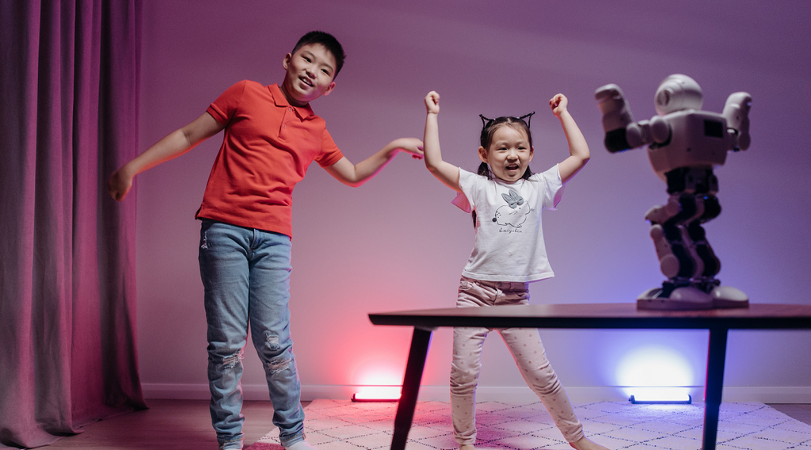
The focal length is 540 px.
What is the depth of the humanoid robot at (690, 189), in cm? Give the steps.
Edge pixels: (673, 74), (681, 309)
True span ≈ 39.5 cm
Apparent span = sqrt((681 - 673)^2 + (309 - 74)^2) = 235 px
Depth = focal length * true span / apparent span = 540 * 39.5 / 235 = 90.8 cm
